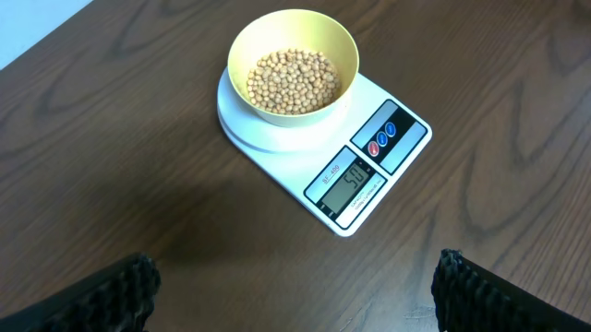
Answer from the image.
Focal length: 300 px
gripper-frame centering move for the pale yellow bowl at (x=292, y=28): left 6 mm, up 64 mm
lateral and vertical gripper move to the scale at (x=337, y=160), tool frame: right 40 mm, down 55 mm
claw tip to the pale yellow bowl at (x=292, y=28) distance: 270 mm
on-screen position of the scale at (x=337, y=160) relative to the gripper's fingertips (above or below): above
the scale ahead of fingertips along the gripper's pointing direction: 201 mm
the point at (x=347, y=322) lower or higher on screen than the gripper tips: lower
